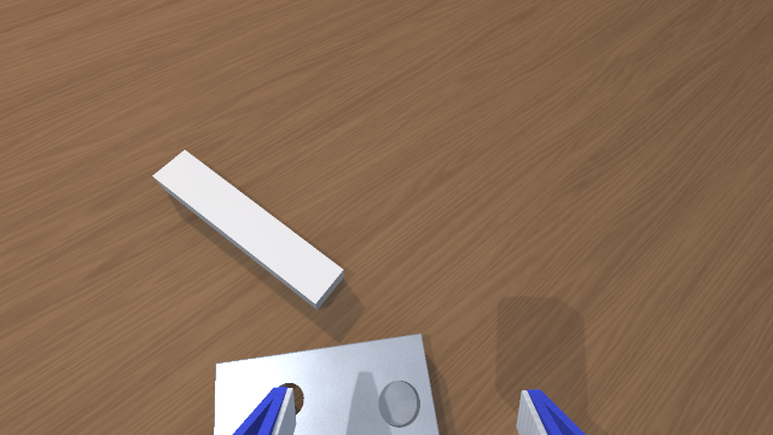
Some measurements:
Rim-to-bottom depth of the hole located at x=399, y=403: 0.3 in
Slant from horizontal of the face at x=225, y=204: 0°
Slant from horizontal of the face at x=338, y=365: 0°
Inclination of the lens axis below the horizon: 65°
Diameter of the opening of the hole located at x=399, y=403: 0.8 in
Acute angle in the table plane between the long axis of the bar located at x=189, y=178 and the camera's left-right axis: 36°
